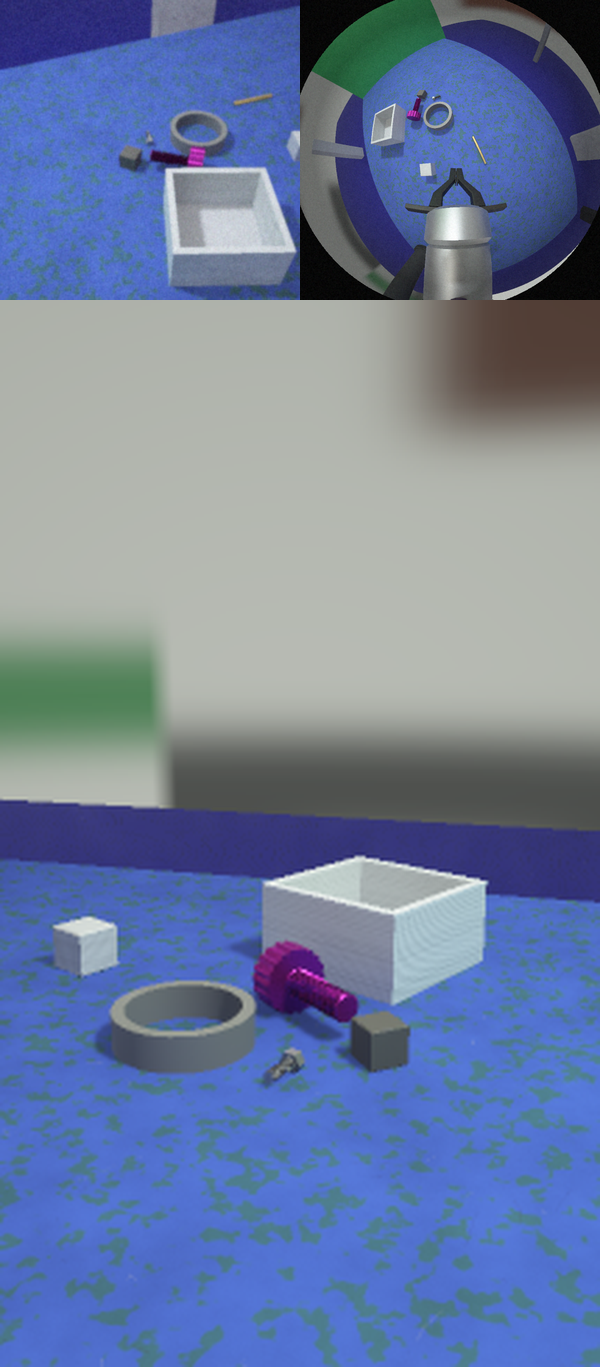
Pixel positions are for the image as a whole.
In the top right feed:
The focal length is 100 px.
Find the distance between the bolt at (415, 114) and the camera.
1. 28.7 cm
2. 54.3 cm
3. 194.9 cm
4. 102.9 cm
1. 28.7 cm
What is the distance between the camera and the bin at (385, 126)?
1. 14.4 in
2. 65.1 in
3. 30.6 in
1. 14.4 in
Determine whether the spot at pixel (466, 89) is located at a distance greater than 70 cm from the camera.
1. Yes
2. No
2. No
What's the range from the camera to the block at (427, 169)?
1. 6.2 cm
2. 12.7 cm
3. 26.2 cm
3. 26.2 cm
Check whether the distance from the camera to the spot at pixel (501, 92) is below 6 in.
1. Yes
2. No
2. No
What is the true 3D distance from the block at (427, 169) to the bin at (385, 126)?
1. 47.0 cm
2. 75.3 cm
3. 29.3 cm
3. 29.3 cm
